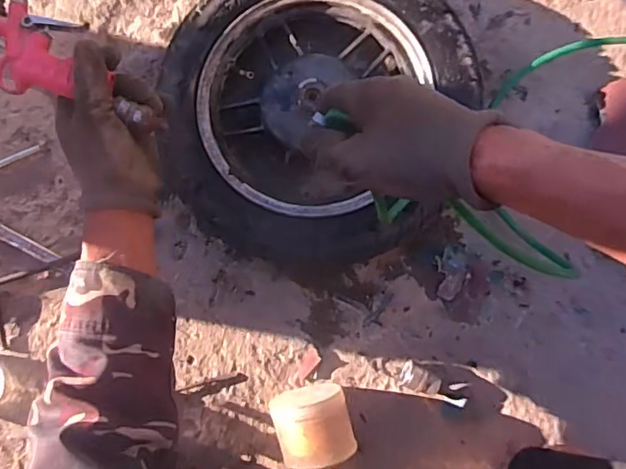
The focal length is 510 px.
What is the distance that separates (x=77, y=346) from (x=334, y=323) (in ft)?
1.10

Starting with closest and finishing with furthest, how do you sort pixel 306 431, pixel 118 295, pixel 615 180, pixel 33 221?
1. pixel 615 180
2. pixel 118 295
3. pixel 306 431
4. pixel 33 221

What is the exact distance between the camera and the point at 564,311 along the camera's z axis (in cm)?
65.0

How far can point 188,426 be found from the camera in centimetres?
61.0

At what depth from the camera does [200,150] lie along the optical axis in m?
0.58

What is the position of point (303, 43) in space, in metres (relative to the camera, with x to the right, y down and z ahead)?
(-0.016, -0.246, 0.656)

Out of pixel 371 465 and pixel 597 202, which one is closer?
pixel 597 202

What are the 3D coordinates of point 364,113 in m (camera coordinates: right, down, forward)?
(0.032, -0.081, 0.350)

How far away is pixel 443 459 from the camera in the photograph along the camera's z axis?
0.63 m

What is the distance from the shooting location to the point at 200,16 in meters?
0.59

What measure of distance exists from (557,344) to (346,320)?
237mm

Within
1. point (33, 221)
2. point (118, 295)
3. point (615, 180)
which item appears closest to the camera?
point (615, 180)

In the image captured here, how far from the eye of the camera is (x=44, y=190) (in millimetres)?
627

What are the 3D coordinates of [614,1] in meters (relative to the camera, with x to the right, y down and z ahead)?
(0.351, -0.280, 0.678)

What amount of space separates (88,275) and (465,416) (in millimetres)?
462

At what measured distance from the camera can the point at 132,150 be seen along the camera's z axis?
397 millimetres

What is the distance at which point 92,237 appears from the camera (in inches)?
15.27

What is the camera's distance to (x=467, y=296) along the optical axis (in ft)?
2.11

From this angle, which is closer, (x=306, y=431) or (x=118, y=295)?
(x=118, y=295)

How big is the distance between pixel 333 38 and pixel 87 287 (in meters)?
0.44

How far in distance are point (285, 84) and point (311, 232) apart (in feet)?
0.58

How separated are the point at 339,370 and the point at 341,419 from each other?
72 millimetres

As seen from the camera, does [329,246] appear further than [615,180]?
Yes
